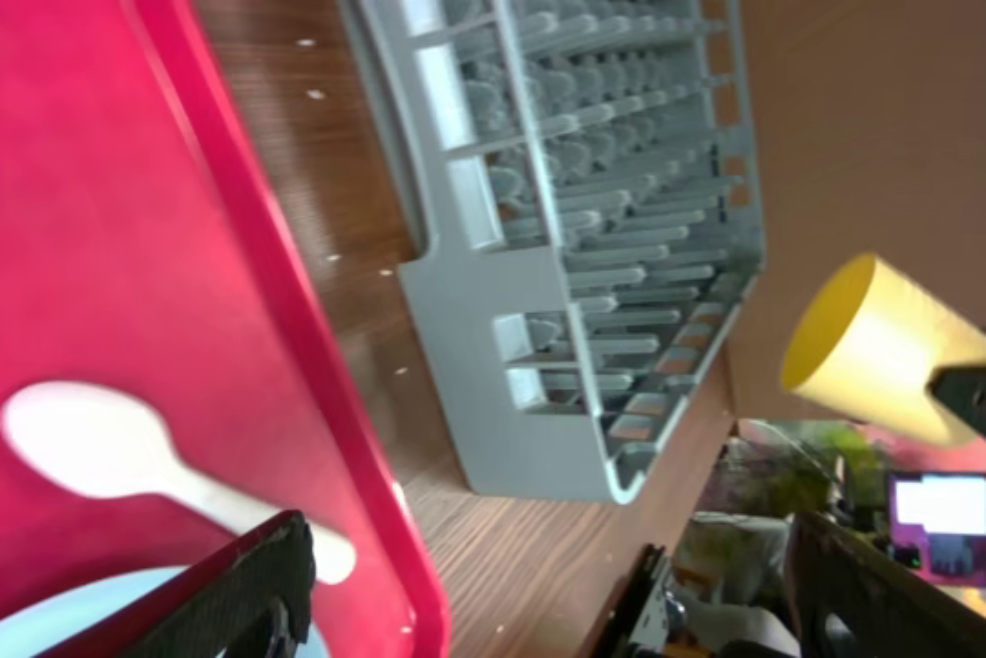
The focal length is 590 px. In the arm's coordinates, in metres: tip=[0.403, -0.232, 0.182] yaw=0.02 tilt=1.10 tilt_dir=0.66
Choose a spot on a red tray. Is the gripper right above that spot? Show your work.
Red tray: at (141, 291)
Spot straight below the gripper: (74, 459)
Gap right in the image ≈ 0.017 m
Gap up in the image ≈ 0.060 m
Image right, in the arm's axes = (cos(yaw), sin(yaw)) = (cos(0.02), sin(0.02)) = (1.000, 0.020)
Image up, in the arm's axes = (-sin(yaw), cos(yaw)) = (-0.020, 1.000)
Move = gap right × image right + gap up × image up = 0.017 × (1.000, 0.020) + 0.060 × (-0.020, 1.000) = (0.016, 0.060) m
Goal = tip + move = (0.403, -0.232) + (0.016, 0.060) = (0.419, -0.172) m
Length of the move = √(0.016² + 0.060²) = 0.062 m
Lined up (within 0.02 m)? 0.062 ≥ 0.02, so no
